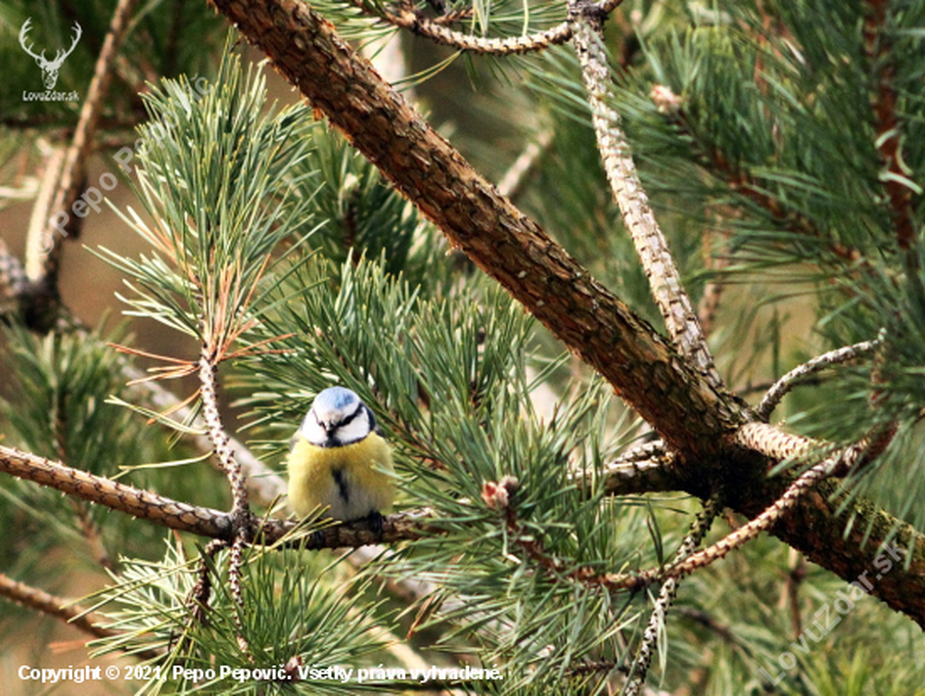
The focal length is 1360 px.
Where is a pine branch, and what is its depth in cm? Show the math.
Position in the image: (638, 197)
Opposite edges: (570, 5), (712, 385)
Size in pixels = √((712 − 570)² + (385 − 5)²) = 406 px
True size ≈ 22.0 cm
Depth = focal length × true size / size in pixels = 1360 × 22.0 / 406 = 73.7 cm
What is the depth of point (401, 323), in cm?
78.3
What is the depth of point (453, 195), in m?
0.68
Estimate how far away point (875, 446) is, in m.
0.60
